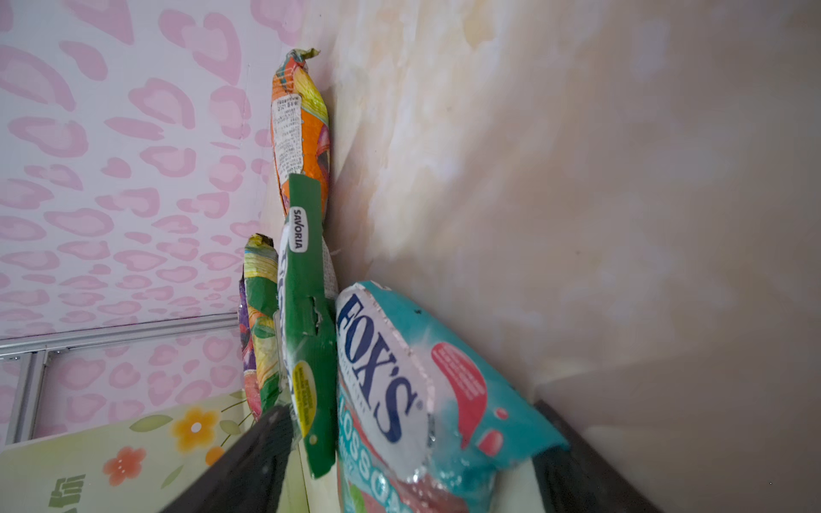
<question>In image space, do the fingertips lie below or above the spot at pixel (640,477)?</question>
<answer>above</answer>
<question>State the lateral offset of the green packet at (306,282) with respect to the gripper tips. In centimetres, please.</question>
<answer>5 cm left</answer>
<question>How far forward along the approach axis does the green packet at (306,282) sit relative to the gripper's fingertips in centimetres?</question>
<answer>6 cm</answer>
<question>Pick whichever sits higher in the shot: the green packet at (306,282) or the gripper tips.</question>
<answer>the green packet at (306,282)</answer>
